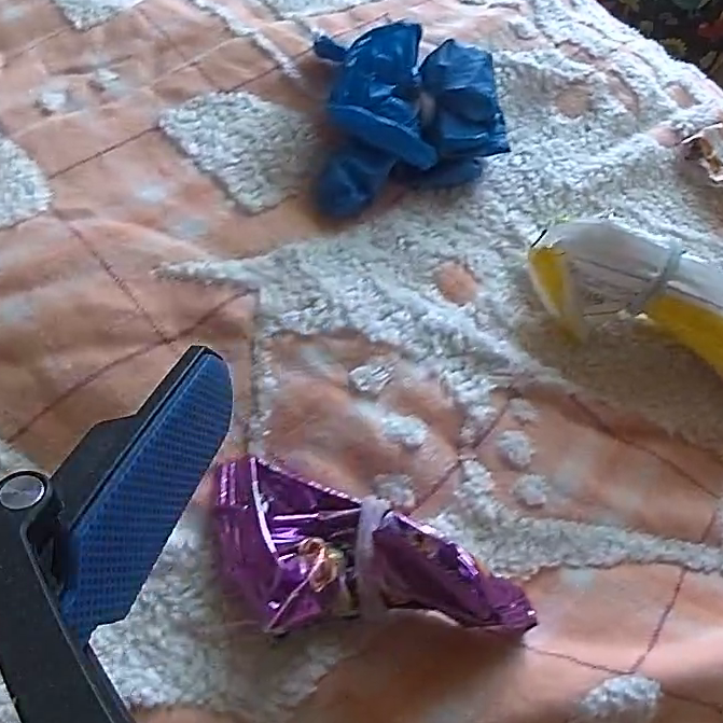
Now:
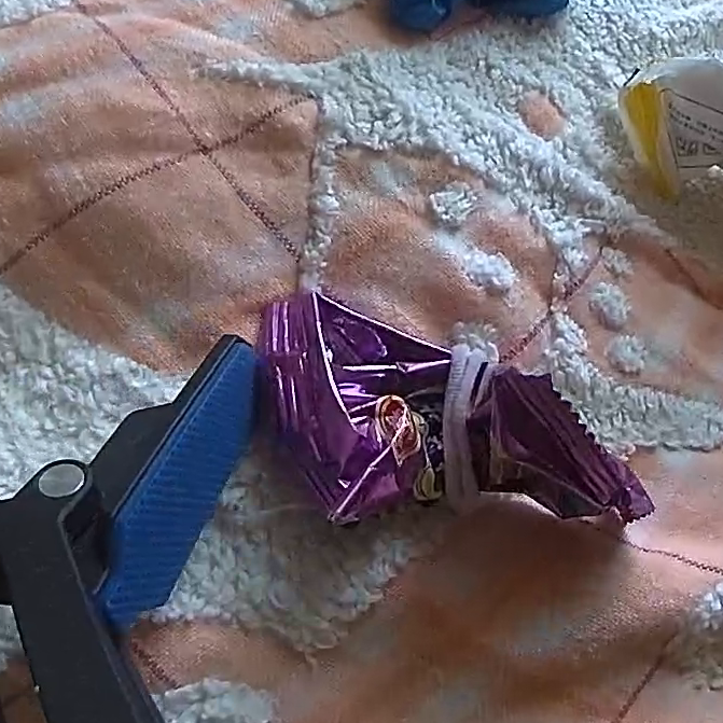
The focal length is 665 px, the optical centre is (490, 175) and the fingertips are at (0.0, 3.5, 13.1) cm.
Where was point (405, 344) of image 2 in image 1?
[326, 496]
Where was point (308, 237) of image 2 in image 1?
[252, 412]
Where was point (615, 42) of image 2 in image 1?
[531, 199]
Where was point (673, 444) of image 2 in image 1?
[575, 563]
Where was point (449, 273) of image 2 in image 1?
[368, 435]
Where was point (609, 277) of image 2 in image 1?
[515, 425]
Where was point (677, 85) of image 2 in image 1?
[574, 248]
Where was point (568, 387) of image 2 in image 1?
[476, 521]
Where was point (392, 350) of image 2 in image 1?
[317, 501]
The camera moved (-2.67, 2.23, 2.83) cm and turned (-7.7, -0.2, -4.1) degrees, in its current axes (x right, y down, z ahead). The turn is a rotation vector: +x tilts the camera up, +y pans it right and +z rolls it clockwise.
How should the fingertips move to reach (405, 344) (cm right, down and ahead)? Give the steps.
Match in image 1: (326, 496)
Lens distortion: too large to triangulate
Depth by eye ≈ 11.6 cm
Right of the camera = (x - centre x) * depth / focal length = (405 - 490) * 11.6 / 665 = -1.5 cm
Down from the camera = (y - centre y) * depth / focal length = (344 - 175) * 11.6 / 665 = 2.9 cm
From the fingertips = (right, down, depth) - fingertips = (-1.5, 2.9, 11.6) - (0.0, 3.5, 13.1) = (-1.5, -0.6, -1.5) cm
If I closed now, would that point be between the fingertips? yes
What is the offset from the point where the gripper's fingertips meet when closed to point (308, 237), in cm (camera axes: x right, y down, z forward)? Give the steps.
Match in image 1: (252, 412)
Lens distortion: too large to triangulate
Depth by eye ≈ 13.7 cm
Right of the camera ≈ -3.9 cm
Down from the camera ≈ 1.3 cm
From the fingertips = (right, down, depth) - fingertips = (-3.9, 1.3, 13.7) - (0.0, 3.5, 13.1) = (-3.9, -2.2, 0.6) cm
If I closed now, would that point be between the fingertips? no
